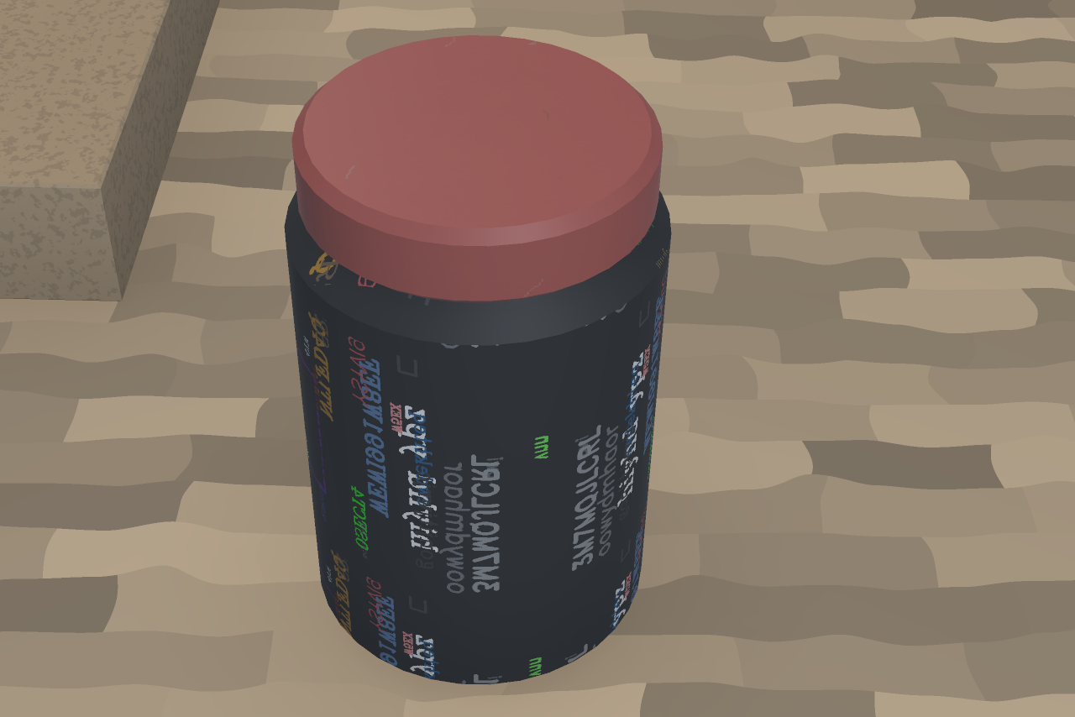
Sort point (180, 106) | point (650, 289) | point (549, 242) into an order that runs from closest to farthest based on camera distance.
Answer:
point (549, 242), point (650, 289), point (180, 106)

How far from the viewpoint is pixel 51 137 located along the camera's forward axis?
410 millimetres

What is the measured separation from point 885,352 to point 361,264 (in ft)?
0.610

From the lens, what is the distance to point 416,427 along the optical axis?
0.279 metres

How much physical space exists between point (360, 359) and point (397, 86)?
0.161ft

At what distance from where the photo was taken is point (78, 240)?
1.329 feet

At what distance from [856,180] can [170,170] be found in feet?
0.635

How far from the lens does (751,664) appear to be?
0.335 meters

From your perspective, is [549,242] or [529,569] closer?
[549,242]

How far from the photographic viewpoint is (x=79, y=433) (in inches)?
15.05

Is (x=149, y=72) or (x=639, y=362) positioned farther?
(x=149, y=72)

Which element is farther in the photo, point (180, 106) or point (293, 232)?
point (180, 106)

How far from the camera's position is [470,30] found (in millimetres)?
524

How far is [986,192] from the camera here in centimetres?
46.2

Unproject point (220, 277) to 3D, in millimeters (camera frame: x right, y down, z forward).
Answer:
(-82, -21, 427)

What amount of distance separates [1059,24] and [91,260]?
319 millimetres

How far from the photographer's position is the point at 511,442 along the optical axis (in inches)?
11.01

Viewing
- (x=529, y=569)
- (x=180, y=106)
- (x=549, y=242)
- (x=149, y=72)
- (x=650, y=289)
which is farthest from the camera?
(x=180, y=106)

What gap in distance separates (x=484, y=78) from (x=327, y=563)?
10.3cm

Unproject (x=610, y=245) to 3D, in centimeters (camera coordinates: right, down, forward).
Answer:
(1.2, -1.8, 26.6)

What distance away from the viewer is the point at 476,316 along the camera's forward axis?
0.869 ft

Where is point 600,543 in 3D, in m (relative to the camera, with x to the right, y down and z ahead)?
(0.012, 0.035, 0.309)

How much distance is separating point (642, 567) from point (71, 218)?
164 mm
